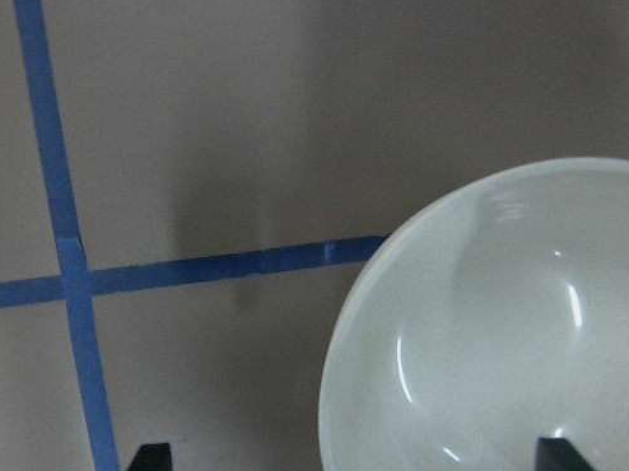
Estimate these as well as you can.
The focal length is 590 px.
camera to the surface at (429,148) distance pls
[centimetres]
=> 22.8 cm
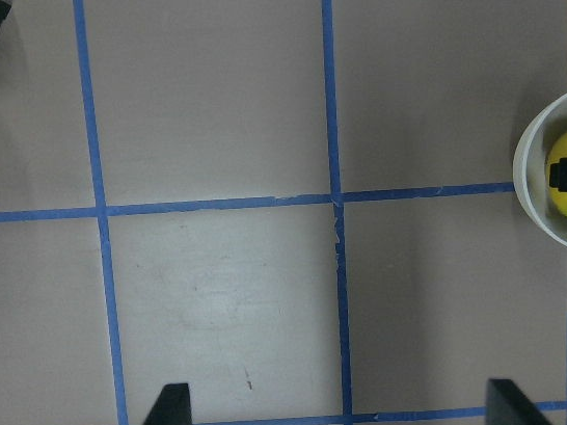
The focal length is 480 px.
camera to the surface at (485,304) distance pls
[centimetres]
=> 49.7 cm
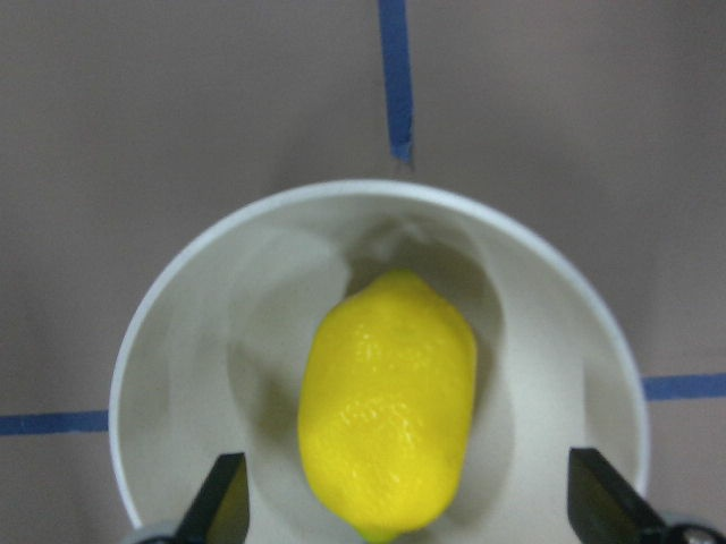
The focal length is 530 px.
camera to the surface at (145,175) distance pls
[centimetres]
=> 21.3 cm
